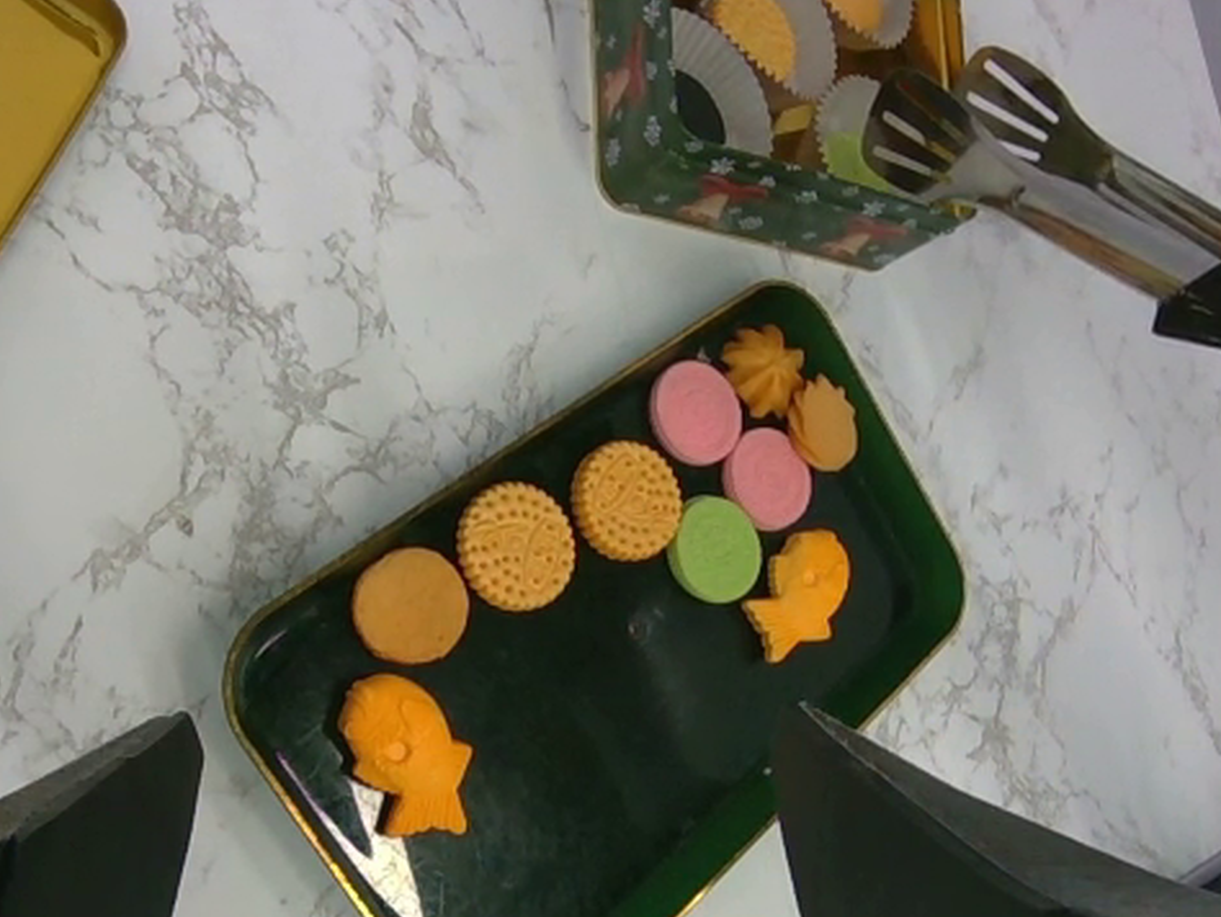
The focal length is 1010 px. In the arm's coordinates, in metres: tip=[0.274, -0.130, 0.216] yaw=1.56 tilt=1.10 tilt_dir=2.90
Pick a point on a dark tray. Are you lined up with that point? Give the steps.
Dark tray: at (616, 709)
Going straight down, the gripper lands at: (242, 761)
Error right in the image ~ 0.149 m
Error up in the image ~ 0.022 m
Image right, in the arm's axes = (cos(yaw), sin(yaw)) = (cos(1.56), sin(1.56)) = (0.011, 1.000)
Image up, in the arm's axes = (-sin(yaw), cos(yaw)) = (-1.000, 0.011)
Move = error right * image right + error up * image up = 0.149 * (0.011, 1.000) + 0.022 * (-1.000, 0.011) = (-0.020, 0.149) m
Goal = tip + move = (0.274, -0.130) + (-0.020, 0.149) = (0.254, 0.019) m
Length of the move = sqrt((-0.020)**2 + 0.149**2) = 0.150 m
Lined up (within 0.02 m)? 0.150 >= 0.02, so no
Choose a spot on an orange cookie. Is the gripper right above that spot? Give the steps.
Orange cookie: at (410, 606)
Going straight down, the gripper lands at: (242, 761)
Error right in the image ~ 0.058 m
Error up in the image ~ 0.055 m
Image right, in the arm's axes = (cos(yaw), sin(yaw)) = (cos(1.56), sin(1.56)) = (0.011, 1.000)
Image up, in the arm's axes = (-sin(yaw), cos(yaw)) = (-1.000, 0.011)
Move = error right * image right + error up * image up = 0.058 * (0.011, 1.000) + 0.055 * (-1.000, 0.011) = (-0.054, 0.059) m
Goal = tip + move = (0.274, -0.130) + (-0.054, 0.059) = (0.220, -0.071) m
Length of the move = sqrt((-0.054)**2 + 0.059**2) = 0.080 m
Lined up (within 0.02 m)? 0.080 >= 0.02, so no
